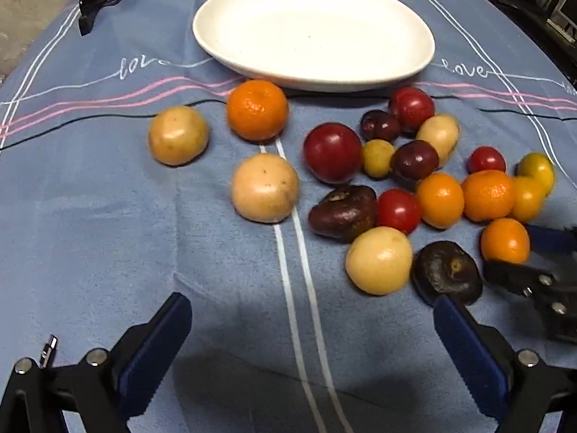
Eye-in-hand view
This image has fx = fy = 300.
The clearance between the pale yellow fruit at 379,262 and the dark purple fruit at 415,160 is 4 centimetres.
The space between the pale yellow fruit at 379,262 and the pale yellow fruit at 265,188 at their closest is 4 centimetres.
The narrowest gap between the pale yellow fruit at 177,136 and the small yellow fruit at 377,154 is 11 centimetres.
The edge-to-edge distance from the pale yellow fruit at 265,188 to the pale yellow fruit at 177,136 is 4 centimetres.
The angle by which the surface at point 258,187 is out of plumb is 69°.
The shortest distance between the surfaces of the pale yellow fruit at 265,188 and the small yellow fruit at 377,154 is 5 centimetres.
